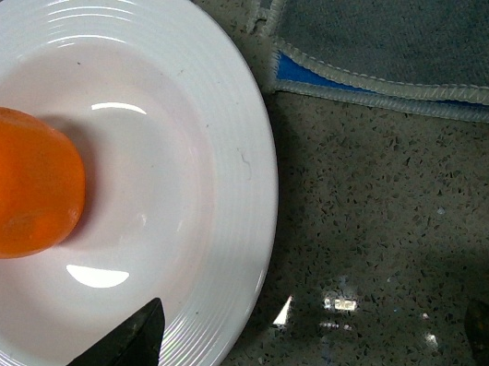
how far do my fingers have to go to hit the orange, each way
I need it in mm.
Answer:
118 millimeters to the left, 5 millimeters up, 72 millimeters forward
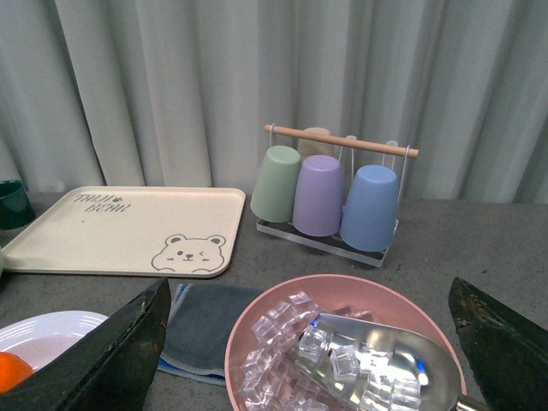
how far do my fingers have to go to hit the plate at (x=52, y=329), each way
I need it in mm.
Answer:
272 millimeters to the left, 254 millimeters down, 199 millimeters forward
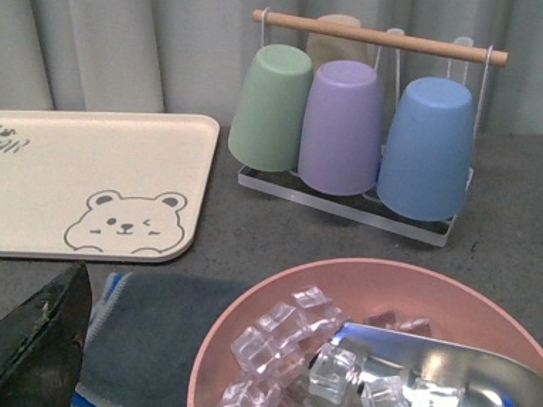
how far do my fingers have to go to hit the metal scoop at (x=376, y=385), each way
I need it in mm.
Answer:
55 millimeters to the right, 200 millimeters down, 130 millimeters forward
